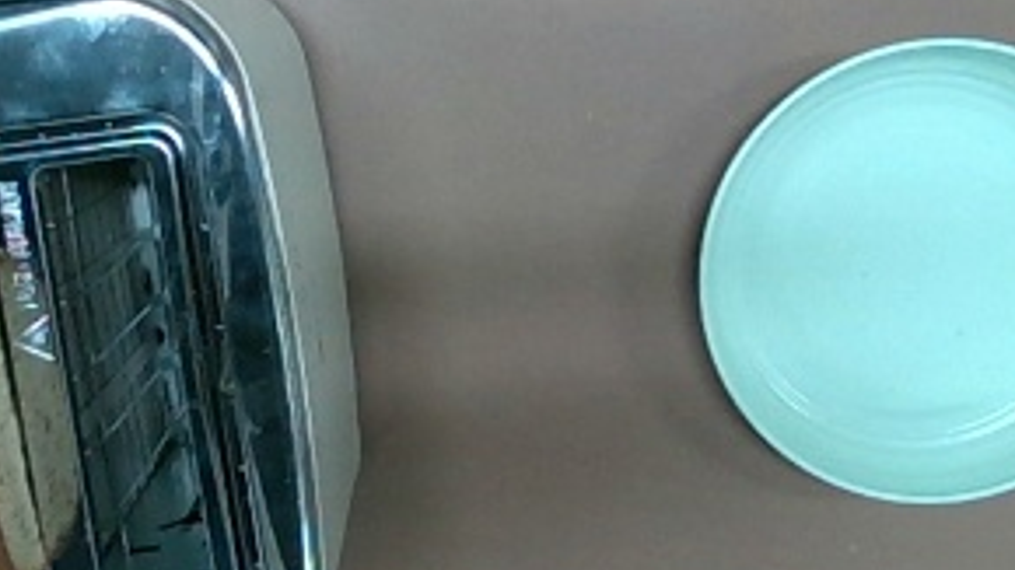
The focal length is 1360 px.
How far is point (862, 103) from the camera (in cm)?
57.2
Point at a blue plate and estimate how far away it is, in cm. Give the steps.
Location: (936, 253)
Endpoints: (938, 40), (938, 501)
Apparent span = 501 - 40 = 461 px
Physical span ≈ 19.9 cm
Distance = focal length × physical span / apparent span = 1360 × 19.9 / 461 = 58.7 cm
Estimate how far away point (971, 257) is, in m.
0.580
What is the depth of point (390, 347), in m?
0.601
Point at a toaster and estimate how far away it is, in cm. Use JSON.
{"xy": [89, 145], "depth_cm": 40.5}
